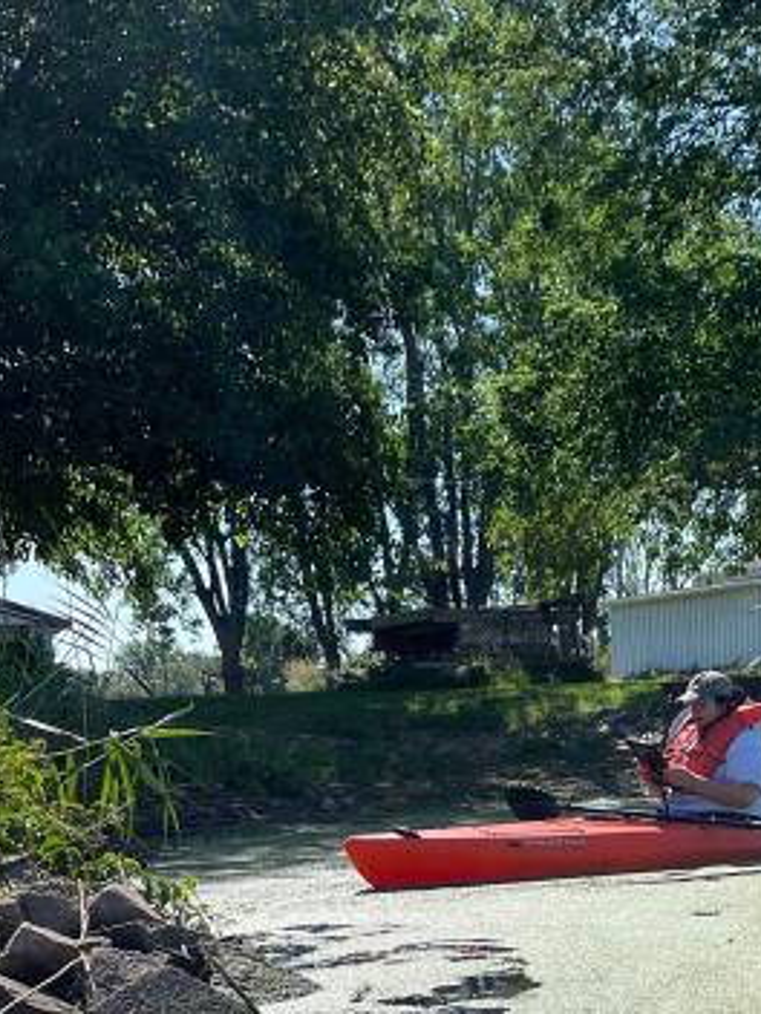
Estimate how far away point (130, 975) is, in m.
7.59
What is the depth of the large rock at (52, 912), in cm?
779.7
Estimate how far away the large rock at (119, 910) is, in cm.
803.9
